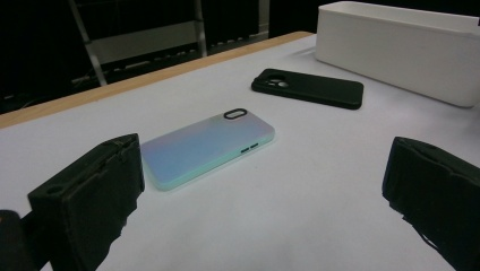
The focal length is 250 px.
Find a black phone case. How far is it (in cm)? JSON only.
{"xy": [308, 88], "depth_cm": 37.2}
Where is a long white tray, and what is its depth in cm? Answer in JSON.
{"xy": [401, 47], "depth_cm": 35.8}
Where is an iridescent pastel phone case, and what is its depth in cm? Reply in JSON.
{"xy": [208, 146], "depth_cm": 27.0}
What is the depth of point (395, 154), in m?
0.081
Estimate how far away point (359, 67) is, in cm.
42.1
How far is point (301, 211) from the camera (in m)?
0.211
